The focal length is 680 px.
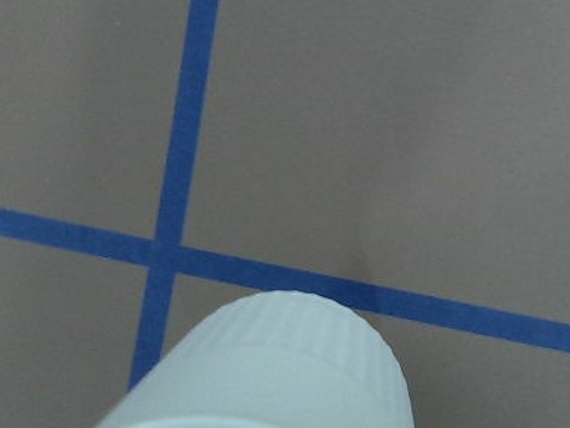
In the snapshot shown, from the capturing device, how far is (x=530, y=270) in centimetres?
23.5

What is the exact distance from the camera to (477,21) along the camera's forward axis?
228mm

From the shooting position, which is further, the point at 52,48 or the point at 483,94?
the point at 52,48

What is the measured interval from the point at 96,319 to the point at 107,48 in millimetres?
98

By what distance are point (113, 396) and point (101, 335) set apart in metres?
0.02

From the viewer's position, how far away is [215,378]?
0.13m

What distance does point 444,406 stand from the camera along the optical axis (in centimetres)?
24.6

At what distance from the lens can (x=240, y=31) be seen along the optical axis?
0.792 feet

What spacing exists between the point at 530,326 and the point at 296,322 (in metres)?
0.12

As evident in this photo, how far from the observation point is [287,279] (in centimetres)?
24.9

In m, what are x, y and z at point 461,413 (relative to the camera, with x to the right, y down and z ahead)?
(0.063, 0.072, 0.245)

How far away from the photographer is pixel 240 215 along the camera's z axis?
0.25 metres

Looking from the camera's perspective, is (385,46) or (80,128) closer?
(385,46)

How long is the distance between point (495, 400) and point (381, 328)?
0.05m

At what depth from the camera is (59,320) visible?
0.26 m

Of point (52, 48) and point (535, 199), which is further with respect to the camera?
point (52, 48)

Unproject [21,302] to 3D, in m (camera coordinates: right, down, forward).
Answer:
(-0.096, 0.032, 0.266)

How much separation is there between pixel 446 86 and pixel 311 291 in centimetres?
8.7

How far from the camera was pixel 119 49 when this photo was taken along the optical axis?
249 mm

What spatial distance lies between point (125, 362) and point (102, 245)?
0.04 m

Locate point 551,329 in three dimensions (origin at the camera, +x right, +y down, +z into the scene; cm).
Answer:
(9.4, 4.1, 23.7)
